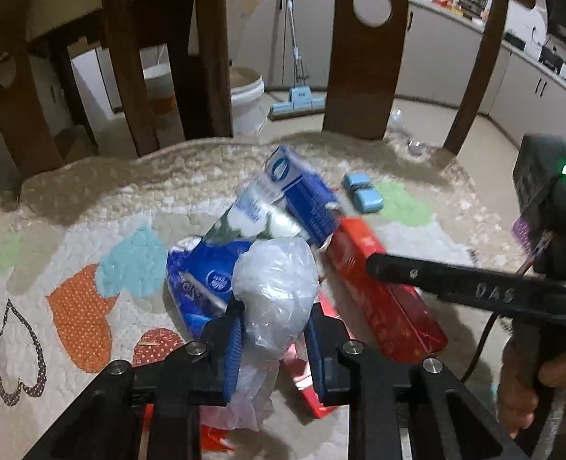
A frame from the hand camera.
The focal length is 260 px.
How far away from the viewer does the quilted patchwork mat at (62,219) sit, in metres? Close to 0.272 metres.
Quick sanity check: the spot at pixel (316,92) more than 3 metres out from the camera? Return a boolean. false
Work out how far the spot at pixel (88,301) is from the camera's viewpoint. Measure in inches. It's 8.1 inches away.
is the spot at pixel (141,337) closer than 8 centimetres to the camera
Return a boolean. false
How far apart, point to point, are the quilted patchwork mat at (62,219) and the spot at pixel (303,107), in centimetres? I get 120.0 centimetres.
